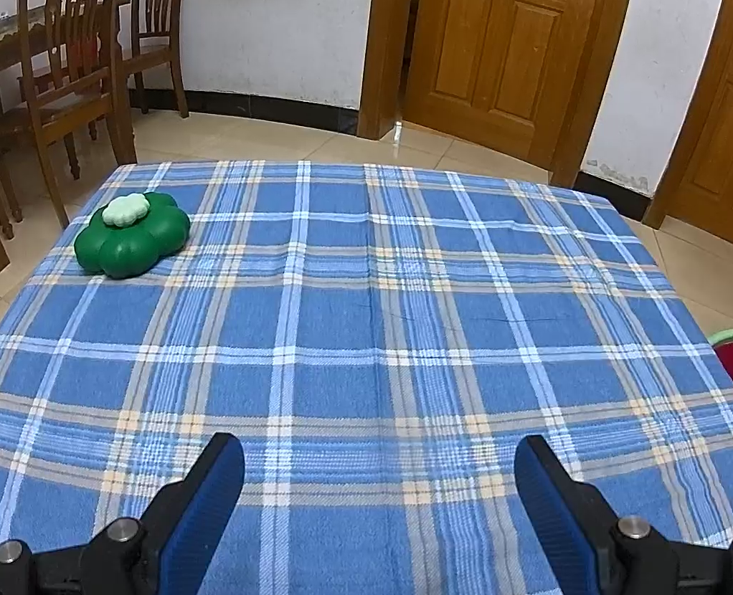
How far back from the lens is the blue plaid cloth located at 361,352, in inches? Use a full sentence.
Relative to the camera, the blue plaid cloth located at 361,352 sits at a depth of 10.3 in.
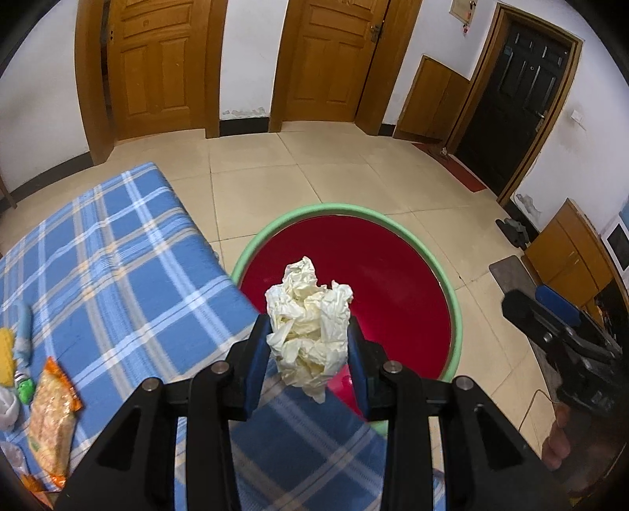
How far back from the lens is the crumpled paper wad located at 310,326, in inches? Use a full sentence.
Relative to the camera, the crumpled paper wad located at 310,326 sits at a depth of 4.1 in.
